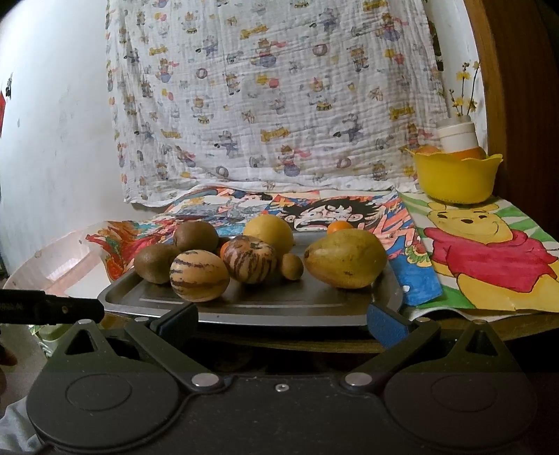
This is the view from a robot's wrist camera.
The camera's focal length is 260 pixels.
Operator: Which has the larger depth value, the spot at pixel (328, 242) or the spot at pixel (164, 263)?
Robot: The spot at pixel (164, 263)
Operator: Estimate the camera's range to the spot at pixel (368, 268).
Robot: ~0.211m
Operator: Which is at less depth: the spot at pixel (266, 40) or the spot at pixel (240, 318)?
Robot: The spot at pixel (240, 318)
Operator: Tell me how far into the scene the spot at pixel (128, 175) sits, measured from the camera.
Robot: ~0.769m
